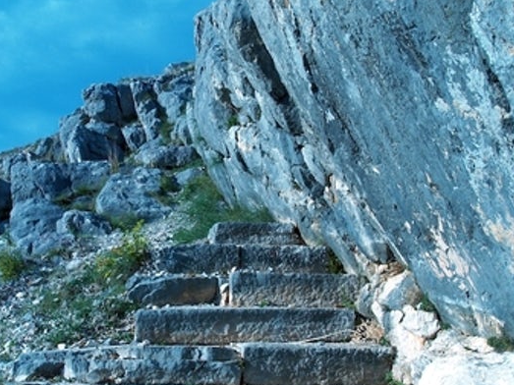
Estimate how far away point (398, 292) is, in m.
4.816
